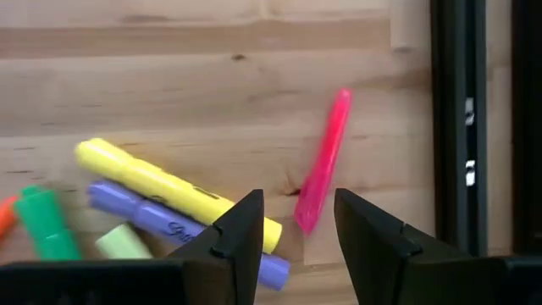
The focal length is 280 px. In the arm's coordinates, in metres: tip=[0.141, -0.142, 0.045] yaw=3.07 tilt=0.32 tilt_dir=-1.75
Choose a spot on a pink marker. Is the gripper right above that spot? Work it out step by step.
Pink marker: pixel (321, 166)
Going straight down, the gripper lands at: (289, 177)
Offset right in the picture ≈ 0.020 m
Offset up in the picture ≈ 0.007 m
Picture right, in the arm's axes = (cos(yaw), sin(yaw)) = (cos(3.07), sin(3.07)) = (-0.997, 0.072)
Picture up, in the arm's axes = (-sin(yaw), cos(yaw)) = (-0.072, -0.997)
Move = offset right × picture right + offset up × picture up = 0.020 × (-0.997, 0.072) + 0.007 × (-0.072, -0.997) = (-0.020, -0.006) m
New position = tip + move = (0.141, -0.142) + (-0.020, -0.006) = (0.121, -0.148) m
Distance to move = √((-0.020)² + (-0.006)²) = 0.021 m
Lined up (within 0.02 m)? 0.021 ≥ 0.02, so no
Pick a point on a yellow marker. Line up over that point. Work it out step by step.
Yellow marker: pixel (169, 191)
Going straight down, the gripper lands at: (289, 177)
Offset right in the picture ≈ -0.068 m
Offset up in the picture ≈ -0.005 m
Picture right, in the arm's axes = (cos(yaw), sin(yaw)) = (cos(3.07), sin(3.07)) = (-0.997, 0.072)
Picture up, in the arm's axes = (-sin(yaw), cos(yaw)) = (-0.072, -0.997)
Move = offset right × picture right + offset up × picture up = -0.068 × (-0.997, 0.072) + (-0.005) × (-0.072, -0.997) = (0.068, 0.000) m
New position = tip + move = (0.141, -0.142) + (0.068, 0.000) = (0.209, -0.142) m
Distance to move = √(0.068² + 0.000²) = 0.068 m
Already lined up (within 0.02 m)? 0.068 ≥ 0.02, so no
